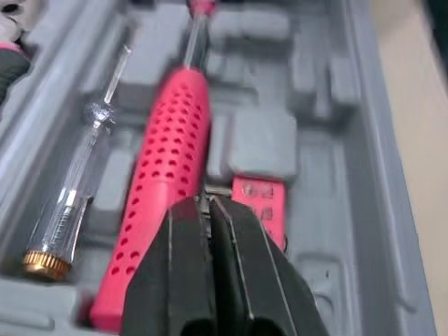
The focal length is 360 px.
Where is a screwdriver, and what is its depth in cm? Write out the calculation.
Position in the image: (172, 157)
Endpoints: (137, 159), (199, 178)
Apparent span = √((199 - 137)² + (178 - 159)²) = 65 px
True span ≈ 2.1 cm
Depth = focal length × true span / apparent span = 360 × 2.1 / 65 = 11.6 cm
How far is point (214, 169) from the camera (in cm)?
11.6
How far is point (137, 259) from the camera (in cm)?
9.4
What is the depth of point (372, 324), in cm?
9.6
